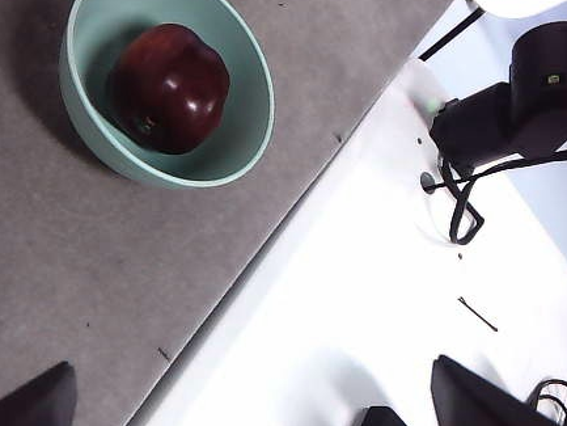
**Question:** How much is the distance from the plum @ (170, 89) to the point at (236, 307)?
**Answer:** 5.4 inches

**Question:** Compute the norm of the vector from the point at (139, 67) to the point at (54, 15).
**Answer:** 2.7 inches

**Question:** So how far away from us is the point at (46, 51) in this picture?
**Answer:** 12.7 inches

**Question:** Q: distance between the point at (75, 361) and the point at (321, 334)?
**Answer:** 6.7 inches

